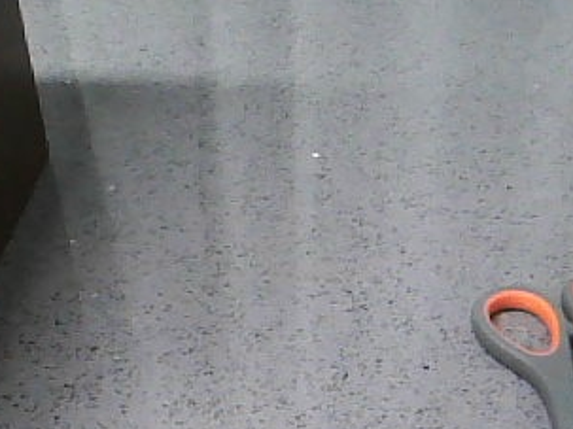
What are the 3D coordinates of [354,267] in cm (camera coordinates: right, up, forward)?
(3.3, -2.6, 45.1)

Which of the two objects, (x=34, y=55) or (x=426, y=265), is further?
(x=34, y=55)

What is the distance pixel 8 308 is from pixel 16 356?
3.2 centimetres

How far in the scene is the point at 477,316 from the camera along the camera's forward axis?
0.41 metres

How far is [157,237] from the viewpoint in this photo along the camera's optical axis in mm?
474

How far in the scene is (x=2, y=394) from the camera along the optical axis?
38.4 cm

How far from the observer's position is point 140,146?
548mm

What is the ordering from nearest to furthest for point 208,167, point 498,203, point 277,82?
1. point 498,203
2. point 208,167
3. point 277,82

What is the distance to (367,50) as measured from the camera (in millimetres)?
643

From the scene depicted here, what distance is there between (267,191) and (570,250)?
0.16 metres

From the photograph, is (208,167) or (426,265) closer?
(426,265)

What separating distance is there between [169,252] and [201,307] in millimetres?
47

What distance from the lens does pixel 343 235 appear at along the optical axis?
0.47 meters

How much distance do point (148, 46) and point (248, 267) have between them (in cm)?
25.9

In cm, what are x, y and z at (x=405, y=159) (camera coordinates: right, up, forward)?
(6.8, 3.1, 52.9)

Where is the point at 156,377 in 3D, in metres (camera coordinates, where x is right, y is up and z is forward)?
(-0.056, -0.070, 0.392)

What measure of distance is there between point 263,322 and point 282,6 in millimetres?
349

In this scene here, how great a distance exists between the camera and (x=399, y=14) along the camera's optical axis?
687 millimetres

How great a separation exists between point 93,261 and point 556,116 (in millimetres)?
291

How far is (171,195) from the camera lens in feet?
1.66

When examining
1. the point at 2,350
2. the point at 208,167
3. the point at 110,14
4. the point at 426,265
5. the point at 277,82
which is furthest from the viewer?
the point at 110,14

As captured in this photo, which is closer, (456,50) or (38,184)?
(38,184)

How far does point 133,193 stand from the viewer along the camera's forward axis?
507 mm
